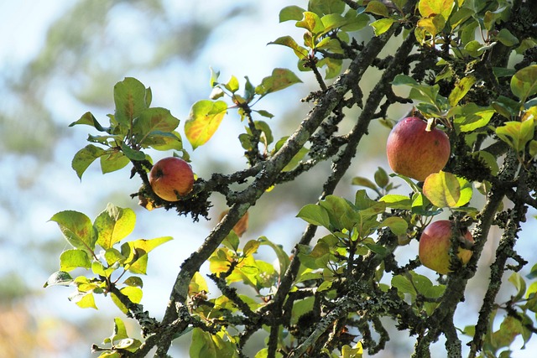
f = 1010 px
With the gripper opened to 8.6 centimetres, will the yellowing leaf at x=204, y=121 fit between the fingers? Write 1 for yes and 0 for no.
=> 1
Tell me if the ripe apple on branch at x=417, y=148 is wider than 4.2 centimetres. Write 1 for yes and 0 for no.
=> 1
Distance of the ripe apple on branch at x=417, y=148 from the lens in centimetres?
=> Around 105.3 centimetres.
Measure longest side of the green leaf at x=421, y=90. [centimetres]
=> I'd guess 5.5 centimetres.
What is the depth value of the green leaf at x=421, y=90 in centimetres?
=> 95.2 centimetres from the camera.
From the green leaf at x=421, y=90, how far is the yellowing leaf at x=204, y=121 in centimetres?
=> It's about 33.4 centimetres.
